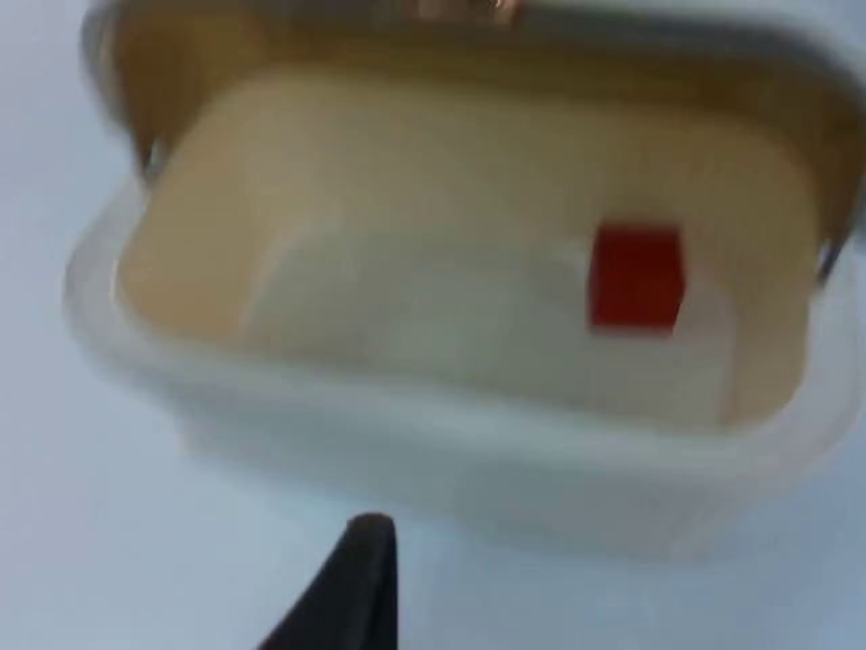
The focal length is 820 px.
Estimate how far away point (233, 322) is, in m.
0.515
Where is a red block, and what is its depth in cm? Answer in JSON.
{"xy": [636, 291], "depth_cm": 47.4}
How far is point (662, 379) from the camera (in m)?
0.493
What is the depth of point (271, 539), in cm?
43.8
